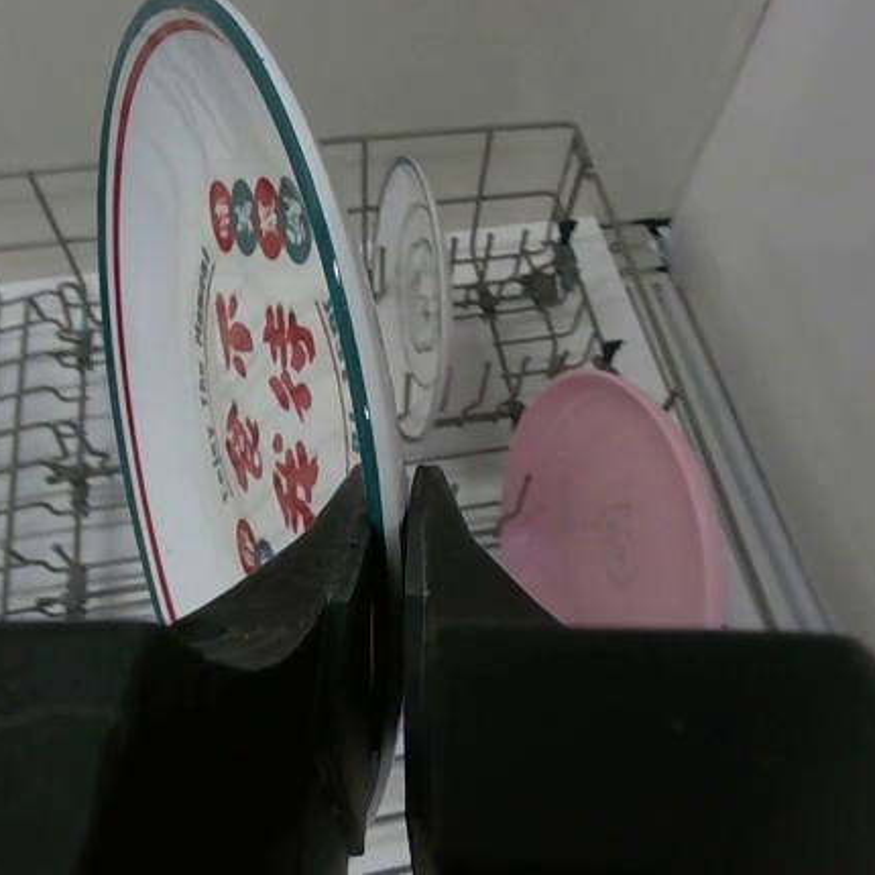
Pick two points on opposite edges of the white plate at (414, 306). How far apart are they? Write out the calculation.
Real size ~ 17.3 cm
Edge pixels: (405, 157), (421, 433)
Size in the image = sqrt((421 - 405)**2 + (433 - 157)**2) = 276 px
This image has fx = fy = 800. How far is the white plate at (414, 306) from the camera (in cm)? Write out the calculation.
Distance from the camera = focal length * real size / size in the image = 800 * 17.3 / 276 = 50.1 cm
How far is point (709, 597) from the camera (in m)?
0.340
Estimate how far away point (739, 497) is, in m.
0.621
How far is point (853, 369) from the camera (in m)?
0.525
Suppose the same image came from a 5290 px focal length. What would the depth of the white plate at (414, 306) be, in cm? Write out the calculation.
Distance from the camera = focal length * real size / size in the image = 5290 * 17.3 / 276 = 331.6 cm
